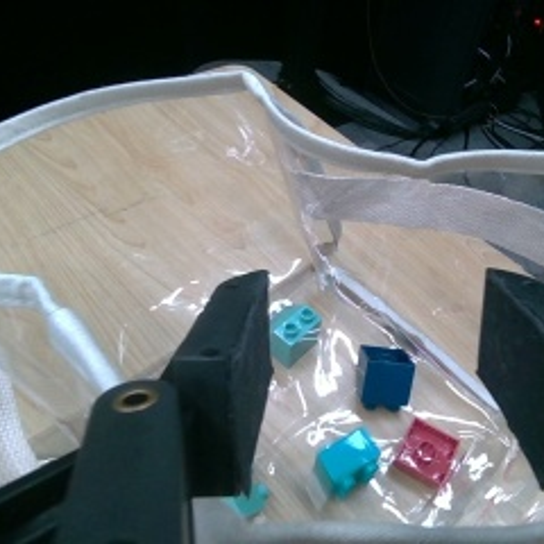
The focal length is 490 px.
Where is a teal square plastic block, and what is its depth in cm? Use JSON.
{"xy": [347, 459], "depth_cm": 27.7}
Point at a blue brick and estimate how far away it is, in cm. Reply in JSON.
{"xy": [386, 368], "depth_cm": 31.0}
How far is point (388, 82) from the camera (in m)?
1.583
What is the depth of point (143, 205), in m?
0.411
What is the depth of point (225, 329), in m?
0.077
